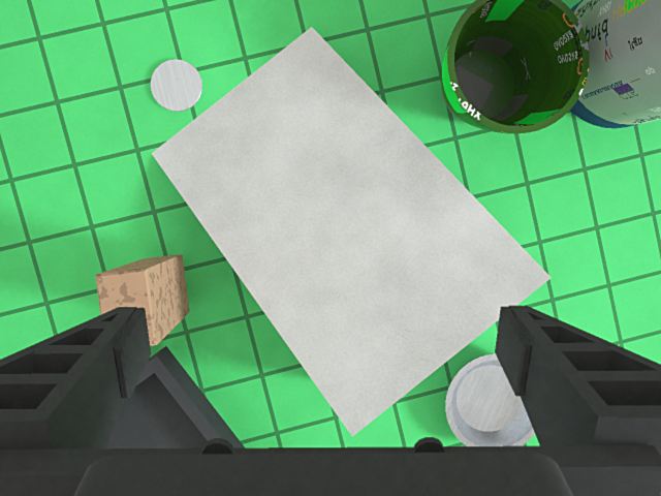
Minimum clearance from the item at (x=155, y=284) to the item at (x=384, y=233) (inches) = 0.8
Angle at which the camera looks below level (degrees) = 85
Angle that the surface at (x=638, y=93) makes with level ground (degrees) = 90
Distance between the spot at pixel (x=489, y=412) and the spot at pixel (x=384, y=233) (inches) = 4.8
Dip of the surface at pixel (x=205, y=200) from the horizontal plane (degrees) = 26
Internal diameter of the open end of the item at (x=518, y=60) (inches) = 2.2
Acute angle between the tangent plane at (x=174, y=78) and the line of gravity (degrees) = 90
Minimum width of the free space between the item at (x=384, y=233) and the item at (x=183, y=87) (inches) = 0.2
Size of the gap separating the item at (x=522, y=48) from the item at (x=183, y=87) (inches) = 4.5
